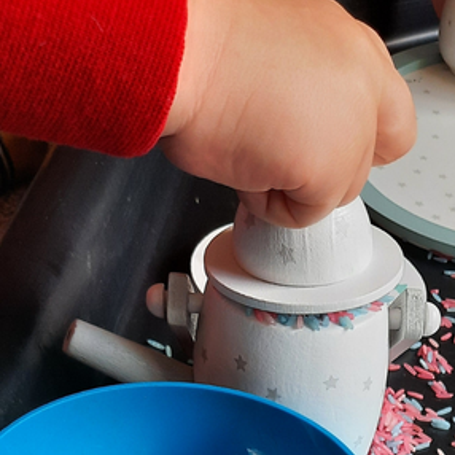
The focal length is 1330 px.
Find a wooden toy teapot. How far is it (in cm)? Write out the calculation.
Position in the image: (287, 320)
Edge pixels: (67, 339), (433, 307)
Apparent size = √((433 - 67)² + (339 - 307)²) = 367 px
True size ≈ 12.0 cm
Depth = focal length · true size / apparent size = 1330 · 12.0 / 367 = 43.5 cm
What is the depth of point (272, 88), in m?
0.338
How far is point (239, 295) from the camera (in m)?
0.424
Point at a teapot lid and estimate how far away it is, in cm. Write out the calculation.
Position in the image: (304, 295)
Edge pixels: (209, 280), (400, 280)
Apparent size = 400 - 209 = 191 px
True size ≈ 6.1 cm
Depth = focal length · true size / apparent size = 1330 · 6.1 / 191 = 42.5 cm
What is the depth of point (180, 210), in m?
0.586
